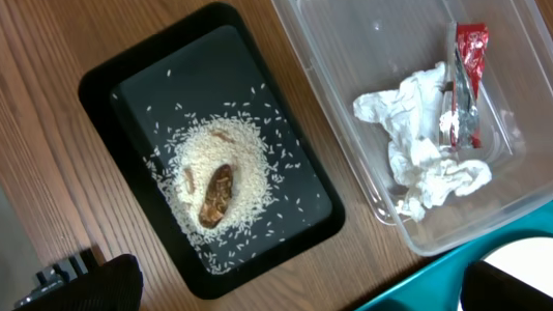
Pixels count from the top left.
Is the black tray at (195, 67) too wide to grasp if the fingers open to 4 in? Answer: Yep.
As the camera sees it, how much left or right, up or down, and forward or back does the white napkin at (404, 108) need to travel to get to the black tray at (195, 67)? Answer in inches. Answer: Left 8.7 in, up 2.0 in, forward 1.7 in.
